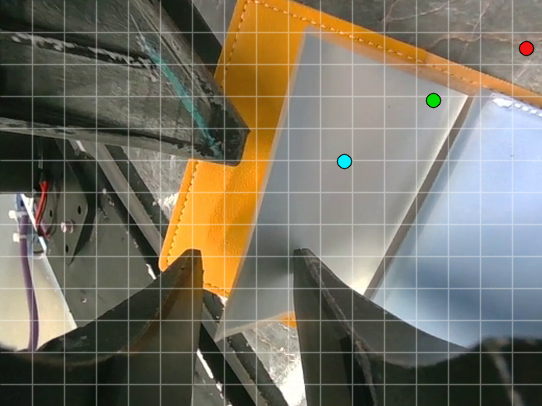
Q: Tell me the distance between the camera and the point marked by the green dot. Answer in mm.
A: 135
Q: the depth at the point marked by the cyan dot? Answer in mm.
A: 133
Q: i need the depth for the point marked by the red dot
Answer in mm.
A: 129
